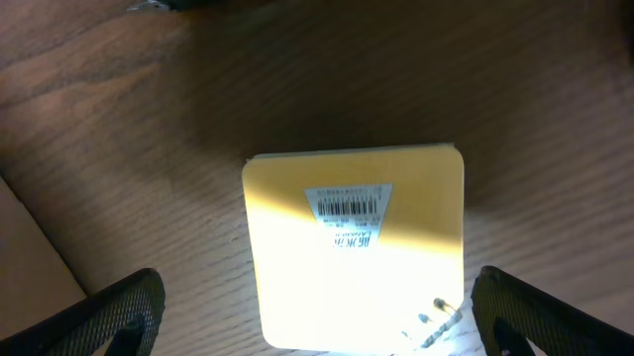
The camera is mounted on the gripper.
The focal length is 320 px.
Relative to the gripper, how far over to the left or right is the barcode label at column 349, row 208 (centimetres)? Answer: Right: 1.3 cm
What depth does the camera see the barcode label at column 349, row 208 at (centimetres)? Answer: 11.7 cm
